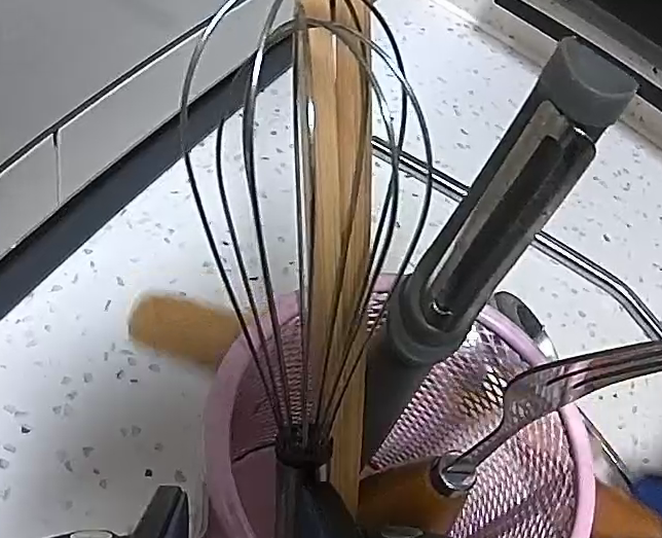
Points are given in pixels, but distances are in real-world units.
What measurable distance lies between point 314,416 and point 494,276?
50 millimetres

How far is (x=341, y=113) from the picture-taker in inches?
5.99

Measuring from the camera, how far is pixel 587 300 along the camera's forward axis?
335mm

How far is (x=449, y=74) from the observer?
1.323 ft

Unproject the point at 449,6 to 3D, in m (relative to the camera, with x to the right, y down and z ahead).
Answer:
(0.074, -0.158, 0.442)

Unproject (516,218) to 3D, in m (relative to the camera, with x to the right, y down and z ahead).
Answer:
(0.031, -0.009, 0.127)

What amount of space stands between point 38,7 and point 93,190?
11.5 cm

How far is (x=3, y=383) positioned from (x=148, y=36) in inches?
4.96

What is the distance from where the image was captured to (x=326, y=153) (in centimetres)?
15.4

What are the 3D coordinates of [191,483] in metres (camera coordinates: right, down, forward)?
(-0.045, 0.070, 0.240)

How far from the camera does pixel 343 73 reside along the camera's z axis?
5.94 inches

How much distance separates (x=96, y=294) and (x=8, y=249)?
4.0 cm

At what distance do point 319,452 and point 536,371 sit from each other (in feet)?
0.183

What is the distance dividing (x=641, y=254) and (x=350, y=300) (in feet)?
0.833

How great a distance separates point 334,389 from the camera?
164mm

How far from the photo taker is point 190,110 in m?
0.324

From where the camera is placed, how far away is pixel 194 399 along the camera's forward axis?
25.7cm

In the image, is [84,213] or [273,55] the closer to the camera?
[84,213]

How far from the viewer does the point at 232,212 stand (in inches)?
12.10
